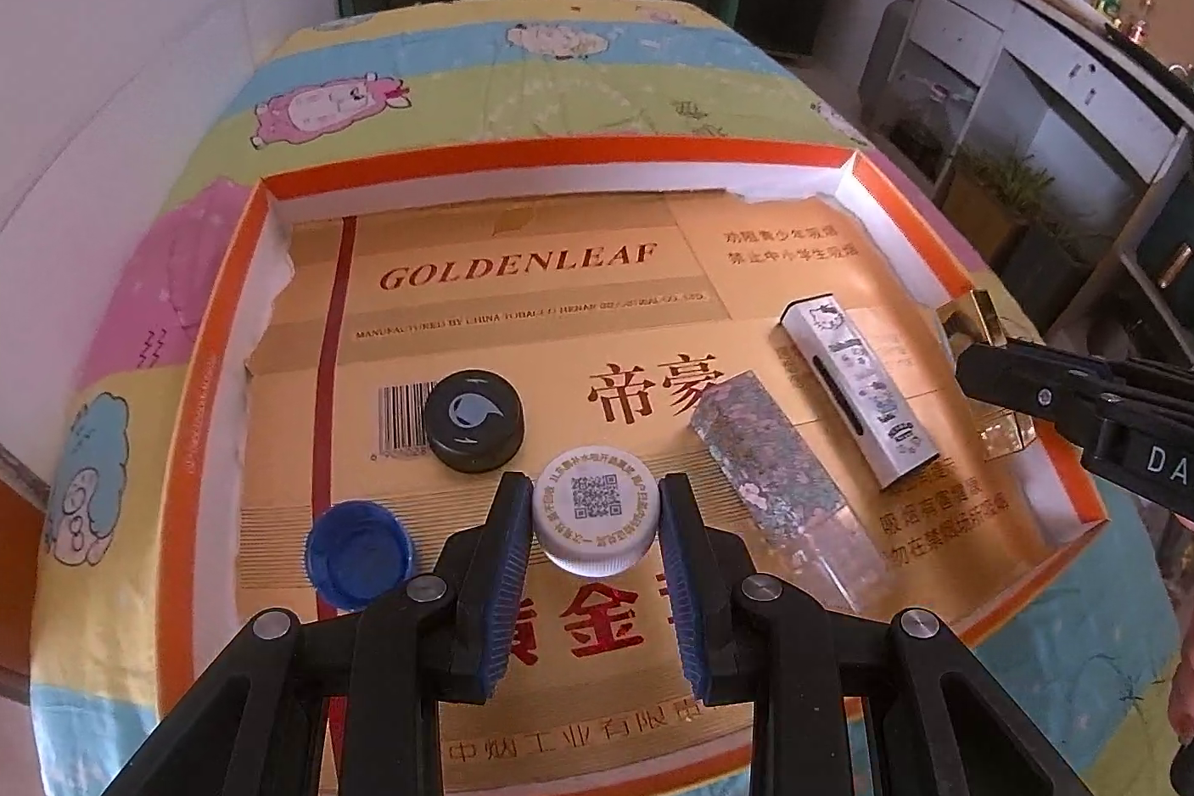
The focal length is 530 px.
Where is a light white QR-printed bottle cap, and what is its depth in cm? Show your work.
Location: (597, 500)
Edges: (596, 445), (596, 577)
Apparent size = 577 - 445 = 132 px
Actual size: about 3.0 cm
Distance = focal length * actual size / apparent size = 530 * 3.0 / 132 = 12.0 cm
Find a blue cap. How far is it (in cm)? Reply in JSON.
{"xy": [361, 550], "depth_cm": 11.9}
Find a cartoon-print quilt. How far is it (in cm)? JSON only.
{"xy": [502, 67], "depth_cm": 34.6}
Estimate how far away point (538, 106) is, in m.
0.303
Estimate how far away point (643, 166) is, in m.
0.233
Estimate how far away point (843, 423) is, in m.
0.173
